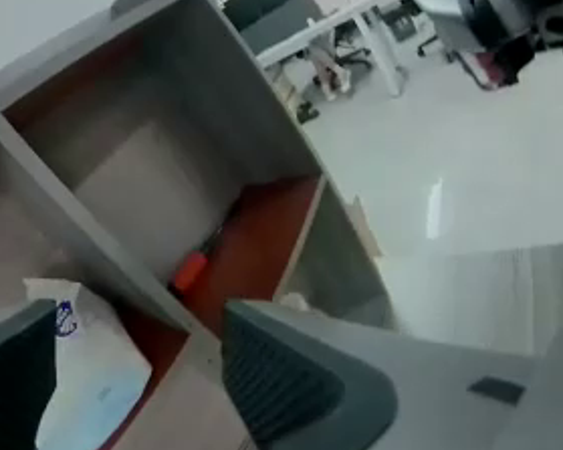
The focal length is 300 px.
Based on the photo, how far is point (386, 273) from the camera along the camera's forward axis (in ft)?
1.98

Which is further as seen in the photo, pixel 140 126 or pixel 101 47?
pixel 140 126

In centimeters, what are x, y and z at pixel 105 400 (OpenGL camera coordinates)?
(-10.3, -12.4, -17.3)

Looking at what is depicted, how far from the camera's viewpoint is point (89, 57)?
0.578ft

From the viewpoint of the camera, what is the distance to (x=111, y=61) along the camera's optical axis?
0.27 m

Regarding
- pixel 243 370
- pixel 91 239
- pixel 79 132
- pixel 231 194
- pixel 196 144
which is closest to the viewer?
pixel 243 370

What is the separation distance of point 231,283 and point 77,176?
0.663ft

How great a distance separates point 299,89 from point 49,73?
129.65 inches

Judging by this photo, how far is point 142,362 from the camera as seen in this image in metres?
0.20

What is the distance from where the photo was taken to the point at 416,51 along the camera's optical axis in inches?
113.82

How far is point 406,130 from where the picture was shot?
7.342 ft

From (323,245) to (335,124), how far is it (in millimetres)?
2327

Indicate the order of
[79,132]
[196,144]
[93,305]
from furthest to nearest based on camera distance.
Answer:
[196,144] → [79,132] → [93,305]

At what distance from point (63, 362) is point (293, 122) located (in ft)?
1.08

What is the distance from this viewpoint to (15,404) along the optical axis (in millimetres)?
57

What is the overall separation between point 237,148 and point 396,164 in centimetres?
186.0

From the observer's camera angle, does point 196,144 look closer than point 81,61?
No

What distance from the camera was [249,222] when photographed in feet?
1.32

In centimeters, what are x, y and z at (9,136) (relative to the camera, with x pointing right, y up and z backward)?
(-14.1, 4.4, -11.2)

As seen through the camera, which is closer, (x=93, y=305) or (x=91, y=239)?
(x=91, y=239)

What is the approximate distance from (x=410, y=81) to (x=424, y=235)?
1.61 m

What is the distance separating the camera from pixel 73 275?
0.824ft

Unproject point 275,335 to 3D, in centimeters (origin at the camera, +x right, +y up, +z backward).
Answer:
(0.0, -2.7, -7.7)
